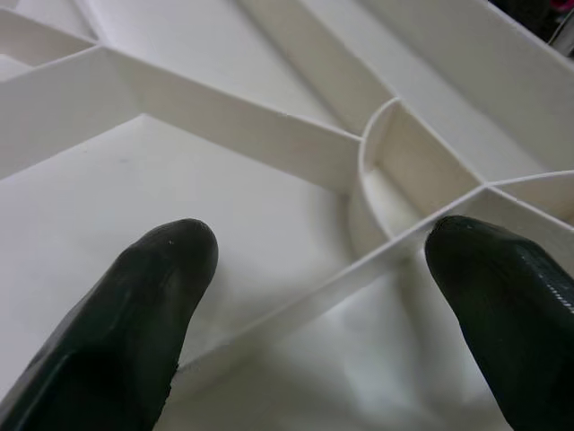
Operator: Looking from the camera, how much further away is the surface at (18, 55) than the surface at (404, 354)? Answer in a sentence.
Robot: The extra depth of the surface at (18, 55) over the surface at (404, 354) is 49 millimetres.
Operator: how far apart the surface at (252, 222) and the surface at (18, 55)
Answer in a sentence.
Robot: Taking depth into account, the surface at (252, 222) and the surface at (18, 55) are 123 millimetres apart.
Operator: 50 millimetres — is the surface at (322, 409) closer than that to the camera? (Y/N)
Robot: N
Operator: How far from the camera would you say the surface at (425, 125) is? Answer in a sentence.
Robot: The scene depth at the surface at (425, 125) is 111 millimetres.
Operator: So how far away from us is the surface at (308, 162) in this picture? Answer in a sentence.
Robot: The range from the camera to the surface at (308, 162) is 128 millimetres.
Operator: Find the distance between the surface at (252, 222) and the camera. Answer in a sentence.
Robot: By my estimate, the surface at (252, 222) is 123 millimetres from the camera.
